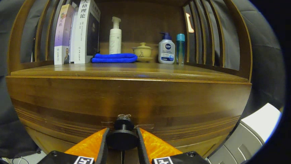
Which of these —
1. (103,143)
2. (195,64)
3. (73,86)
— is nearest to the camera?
(103,143)

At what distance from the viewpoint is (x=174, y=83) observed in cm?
13.1

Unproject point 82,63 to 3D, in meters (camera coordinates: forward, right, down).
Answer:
(0.263, -0.170, -0.062)

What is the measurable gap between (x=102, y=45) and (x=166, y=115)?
1.375 ft

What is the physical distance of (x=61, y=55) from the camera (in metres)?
0.234

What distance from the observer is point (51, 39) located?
0.229m

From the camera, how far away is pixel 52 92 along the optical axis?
0.112 metres

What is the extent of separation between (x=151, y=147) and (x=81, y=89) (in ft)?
0.358

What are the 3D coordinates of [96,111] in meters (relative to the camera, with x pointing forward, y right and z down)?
(0.127, -0.061, 0.043)

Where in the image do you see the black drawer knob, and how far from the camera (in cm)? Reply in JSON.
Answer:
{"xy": [123, 137], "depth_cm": 10.4}

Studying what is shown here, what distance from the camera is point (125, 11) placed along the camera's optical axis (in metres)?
0.406

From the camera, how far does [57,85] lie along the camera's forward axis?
111 mm

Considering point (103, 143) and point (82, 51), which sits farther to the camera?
point (82, 51)

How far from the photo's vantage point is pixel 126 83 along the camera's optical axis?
12.2 cm

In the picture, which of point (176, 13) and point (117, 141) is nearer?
point (117, 141)

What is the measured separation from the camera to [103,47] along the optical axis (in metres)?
0.426

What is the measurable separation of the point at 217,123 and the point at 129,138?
16.7 cm

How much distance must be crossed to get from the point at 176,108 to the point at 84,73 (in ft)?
0.427
